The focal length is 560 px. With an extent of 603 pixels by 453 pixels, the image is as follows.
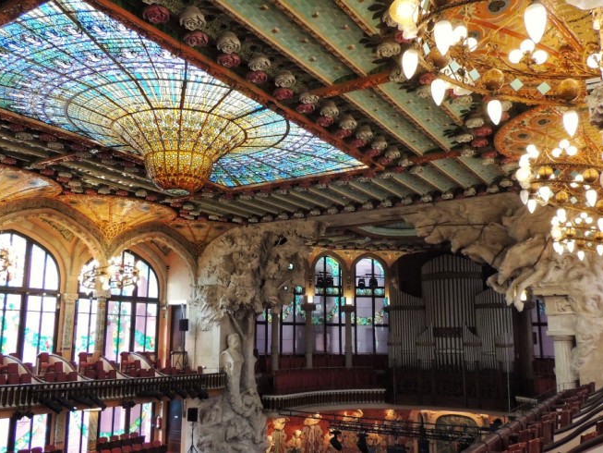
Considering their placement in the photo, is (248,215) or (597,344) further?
(248,215)

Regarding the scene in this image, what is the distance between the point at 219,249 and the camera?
20.2 metres

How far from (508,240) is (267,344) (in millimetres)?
11694

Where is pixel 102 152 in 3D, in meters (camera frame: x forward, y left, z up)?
(12.18, 4.40, 1.64)

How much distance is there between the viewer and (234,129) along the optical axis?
1051 cm

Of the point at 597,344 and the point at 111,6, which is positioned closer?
the point at 111,6

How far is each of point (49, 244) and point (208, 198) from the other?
6776 mm

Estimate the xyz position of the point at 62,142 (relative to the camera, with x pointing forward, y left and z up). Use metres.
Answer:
(11.63, 5.05, 1.76)

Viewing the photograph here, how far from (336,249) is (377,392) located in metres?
6.18

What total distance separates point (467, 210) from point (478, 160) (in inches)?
117

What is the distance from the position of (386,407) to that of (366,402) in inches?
32.2

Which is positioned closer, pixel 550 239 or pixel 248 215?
pixel 550 239

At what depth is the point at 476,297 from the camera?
21855 mm

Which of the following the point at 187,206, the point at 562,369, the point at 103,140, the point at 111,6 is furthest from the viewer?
the point at 187,206

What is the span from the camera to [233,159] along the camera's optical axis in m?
12.7

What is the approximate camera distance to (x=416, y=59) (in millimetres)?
3977

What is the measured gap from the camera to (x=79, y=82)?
352 inches

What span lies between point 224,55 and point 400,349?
688 inches

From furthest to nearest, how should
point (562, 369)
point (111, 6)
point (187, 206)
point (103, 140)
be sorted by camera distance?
point (187, 206)
point (562, 369)
point (103, 140)
point (111, 6)

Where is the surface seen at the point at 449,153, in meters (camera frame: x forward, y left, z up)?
(12.12, -3.19, 1.57)

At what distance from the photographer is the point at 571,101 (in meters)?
4.96

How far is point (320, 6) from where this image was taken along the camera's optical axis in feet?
22.8

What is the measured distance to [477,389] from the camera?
20422mm
